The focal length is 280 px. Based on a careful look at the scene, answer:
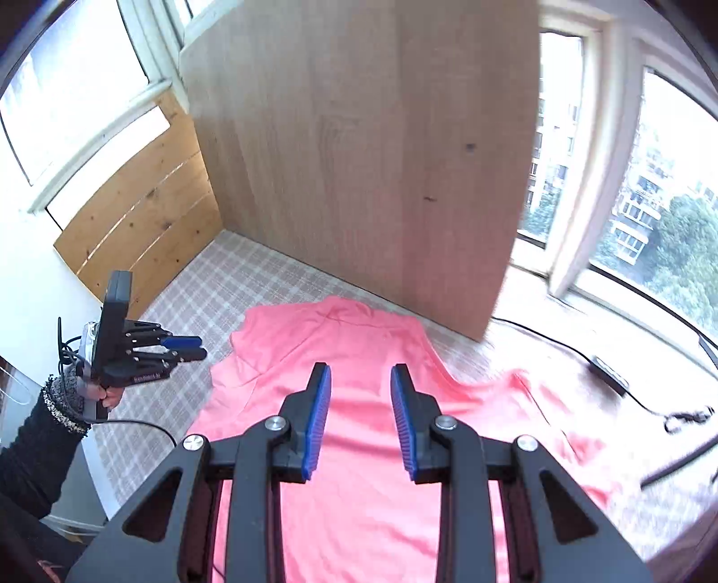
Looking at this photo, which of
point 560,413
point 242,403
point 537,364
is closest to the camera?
point 560,413

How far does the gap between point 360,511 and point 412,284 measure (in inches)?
10.04

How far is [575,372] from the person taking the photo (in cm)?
24.1

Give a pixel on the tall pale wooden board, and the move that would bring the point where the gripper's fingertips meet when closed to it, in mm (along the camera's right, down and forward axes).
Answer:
[359, 157], offset (-2, -175, 114)

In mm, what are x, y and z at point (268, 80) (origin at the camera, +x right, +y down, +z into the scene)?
(-107, -254, 231)

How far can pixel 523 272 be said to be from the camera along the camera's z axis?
0.333 metres

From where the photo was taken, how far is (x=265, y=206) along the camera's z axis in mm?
396

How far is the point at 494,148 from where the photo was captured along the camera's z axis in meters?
0.162

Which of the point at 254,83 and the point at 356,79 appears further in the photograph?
the point at 254,83

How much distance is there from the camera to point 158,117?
0.329 meters

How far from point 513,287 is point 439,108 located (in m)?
0.249

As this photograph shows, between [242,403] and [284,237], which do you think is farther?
[284,237]

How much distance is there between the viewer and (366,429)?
0.858 feet

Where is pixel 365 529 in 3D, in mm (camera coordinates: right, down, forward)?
(5, 230, 204)

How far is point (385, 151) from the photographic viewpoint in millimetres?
222

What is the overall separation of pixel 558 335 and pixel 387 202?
0.849 feet

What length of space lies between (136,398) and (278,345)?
327 millimetres

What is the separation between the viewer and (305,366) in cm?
32.3
